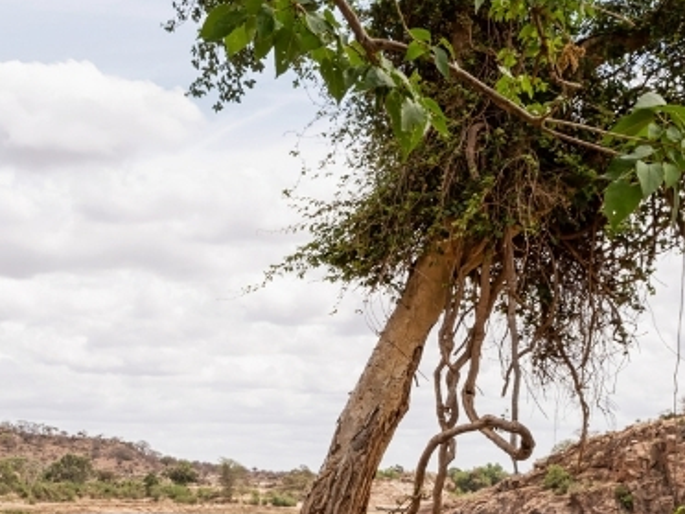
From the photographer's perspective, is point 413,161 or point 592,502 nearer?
point 413,161

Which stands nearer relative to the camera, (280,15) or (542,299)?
(280,15)

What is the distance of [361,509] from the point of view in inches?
410

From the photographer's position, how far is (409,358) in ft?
35.0

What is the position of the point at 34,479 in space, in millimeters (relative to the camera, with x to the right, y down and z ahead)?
(-20443, 14773, 78358)

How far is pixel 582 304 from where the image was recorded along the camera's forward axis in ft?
38.1

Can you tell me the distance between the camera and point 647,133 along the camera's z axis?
8.28ft

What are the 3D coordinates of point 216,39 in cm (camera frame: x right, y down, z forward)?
(-25, -43, 244)

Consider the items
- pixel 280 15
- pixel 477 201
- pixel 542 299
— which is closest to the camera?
pixel 280 15

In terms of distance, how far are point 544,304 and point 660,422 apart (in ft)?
118

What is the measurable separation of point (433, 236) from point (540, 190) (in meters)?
1.01

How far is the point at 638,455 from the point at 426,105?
44.8m

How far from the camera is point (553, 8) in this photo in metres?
4.89

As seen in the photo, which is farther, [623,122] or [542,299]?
[542,299]

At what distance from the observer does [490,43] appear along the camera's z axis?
10167 mm

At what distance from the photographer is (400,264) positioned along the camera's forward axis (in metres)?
11.2

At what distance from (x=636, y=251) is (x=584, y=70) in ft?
5.77

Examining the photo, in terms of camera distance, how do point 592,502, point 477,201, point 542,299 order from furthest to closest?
point 592,502, point 542,299, point 477,201

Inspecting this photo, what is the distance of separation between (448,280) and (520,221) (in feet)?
3.51

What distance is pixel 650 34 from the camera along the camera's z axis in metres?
10.6

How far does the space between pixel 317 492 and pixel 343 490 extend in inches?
10.3

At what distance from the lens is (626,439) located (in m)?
45.2

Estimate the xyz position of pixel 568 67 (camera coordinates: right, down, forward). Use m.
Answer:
(1.78, -1.49, 9.53)
